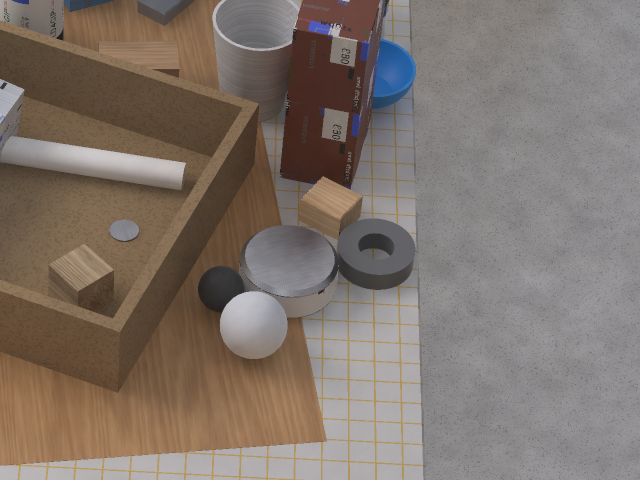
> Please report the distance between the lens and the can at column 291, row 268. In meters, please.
~2.1 metres.
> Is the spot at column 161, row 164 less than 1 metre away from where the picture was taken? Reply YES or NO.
NO.
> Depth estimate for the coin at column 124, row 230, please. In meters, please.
~2.2 metres.
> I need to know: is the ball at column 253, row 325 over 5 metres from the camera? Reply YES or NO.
NO.
